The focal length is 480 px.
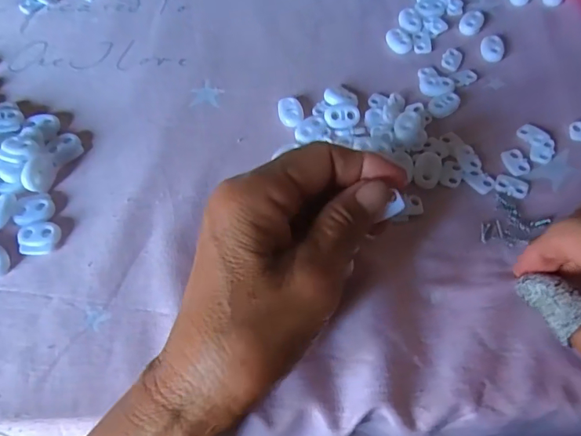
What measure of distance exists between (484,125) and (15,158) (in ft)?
0.924

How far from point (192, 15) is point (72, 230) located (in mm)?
186

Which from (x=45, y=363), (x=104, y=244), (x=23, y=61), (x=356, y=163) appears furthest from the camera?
(x=23, y=61)

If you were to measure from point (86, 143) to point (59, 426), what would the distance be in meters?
0.163

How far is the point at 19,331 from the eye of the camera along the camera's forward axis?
0.243 meters

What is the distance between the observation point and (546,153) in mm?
284

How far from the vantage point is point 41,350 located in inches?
9.35

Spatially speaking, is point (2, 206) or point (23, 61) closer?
point (2, 206)

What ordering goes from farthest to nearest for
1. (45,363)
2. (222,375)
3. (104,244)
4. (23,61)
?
(23,61), (104,244), (45,363), (222,375)

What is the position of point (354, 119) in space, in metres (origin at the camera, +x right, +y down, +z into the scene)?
(0.040, -0.062, 0.298)

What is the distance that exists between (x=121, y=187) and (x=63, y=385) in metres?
0.112

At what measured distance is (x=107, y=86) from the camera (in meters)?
0.321

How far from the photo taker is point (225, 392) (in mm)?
168

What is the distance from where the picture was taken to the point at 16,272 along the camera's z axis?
256 millimetres

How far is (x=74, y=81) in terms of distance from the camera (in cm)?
32.6

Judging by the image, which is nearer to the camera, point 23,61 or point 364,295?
point 364,295

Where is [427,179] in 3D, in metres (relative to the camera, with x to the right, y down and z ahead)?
(0.079, -0.022, 0.274)

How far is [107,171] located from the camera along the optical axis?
0.946ft

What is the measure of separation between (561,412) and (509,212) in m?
0.105

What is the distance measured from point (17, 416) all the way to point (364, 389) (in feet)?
0.531

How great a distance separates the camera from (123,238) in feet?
0.864

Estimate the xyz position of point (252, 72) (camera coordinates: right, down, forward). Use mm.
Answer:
(-26, -100, 326)

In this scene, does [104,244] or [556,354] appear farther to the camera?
[104,244]
